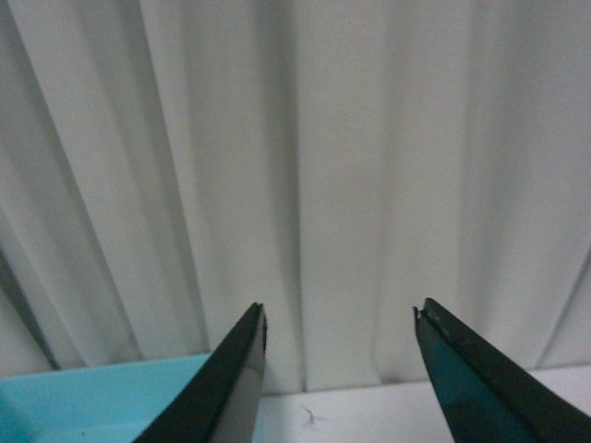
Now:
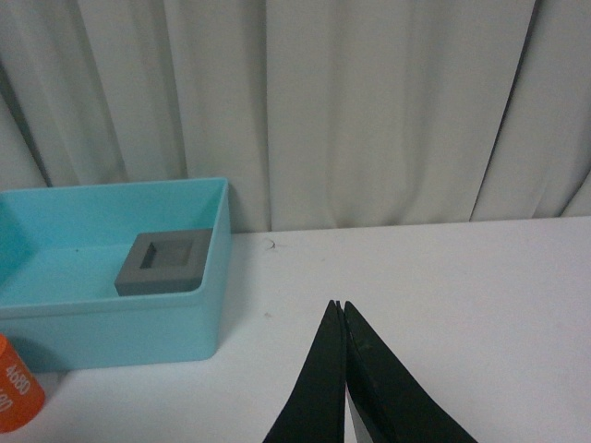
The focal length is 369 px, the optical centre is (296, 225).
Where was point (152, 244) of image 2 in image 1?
out of view
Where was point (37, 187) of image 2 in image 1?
[37, 368]
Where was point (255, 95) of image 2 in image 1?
[285, 270]
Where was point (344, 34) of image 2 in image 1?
[391, 207]
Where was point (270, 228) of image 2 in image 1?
[304, 389]
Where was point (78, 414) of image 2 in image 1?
out of view
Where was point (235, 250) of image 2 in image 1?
[266, 428]
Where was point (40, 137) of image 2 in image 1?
[40, 317]
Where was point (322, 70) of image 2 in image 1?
[366, 247]
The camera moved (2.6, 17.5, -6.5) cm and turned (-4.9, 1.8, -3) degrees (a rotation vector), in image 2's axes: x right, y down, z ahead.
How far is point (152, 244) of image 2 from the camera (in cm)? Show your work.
Same point in image 1: out of view, so can't triangulate
Depth ~ 42.1 cm
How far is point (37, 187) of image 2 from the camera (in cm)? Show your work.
Same point in image 1: (37, 368)
Lens distortion: small
Corrected for the turn = (37, 368) rotated by (4.9, -1.8, 3) degrees = (20, 322)
Disparity in y = 322 - 187 = 135 px
Pixels from centre = 322 - 225 = 97 px
Depth = (focal length * move down - pixels from centre * move ahead) / disparity = (369 * 17.5 - 97 * (-6.5)) / 135 = (6457.5 - (-630.5)) / 135 = 7088 / 135 = 52.5 cm
